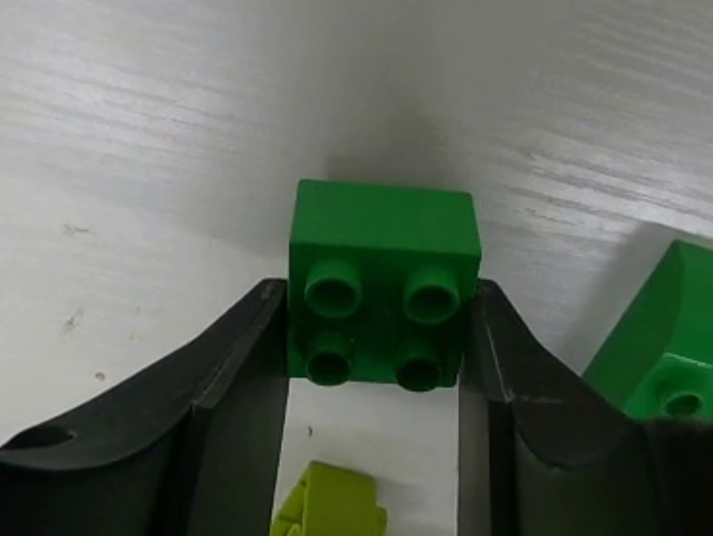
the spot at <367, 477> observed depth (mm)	201
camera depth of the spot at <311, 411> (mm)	188
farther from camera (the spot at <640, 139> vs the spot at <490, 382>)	spot at <640, 139>
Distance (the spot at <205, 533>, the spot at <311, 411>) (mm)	99
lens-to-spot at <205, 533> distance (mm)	89
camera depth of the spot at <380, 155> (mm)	145
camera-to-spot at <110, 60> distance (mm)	135
